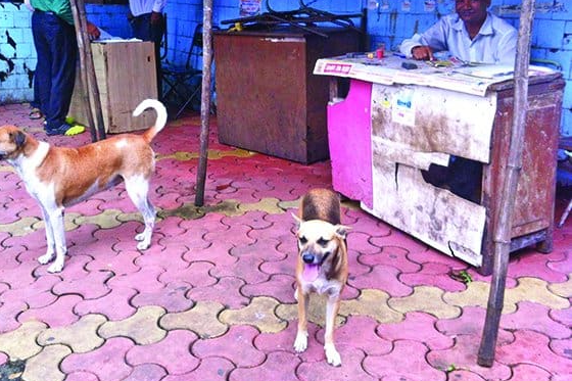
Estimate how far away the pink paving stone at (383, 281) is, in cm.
371.9
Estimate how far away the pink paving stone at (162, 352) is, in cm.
304.9
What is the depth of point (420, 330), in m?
3.182
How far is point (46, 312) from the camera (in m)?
3.473
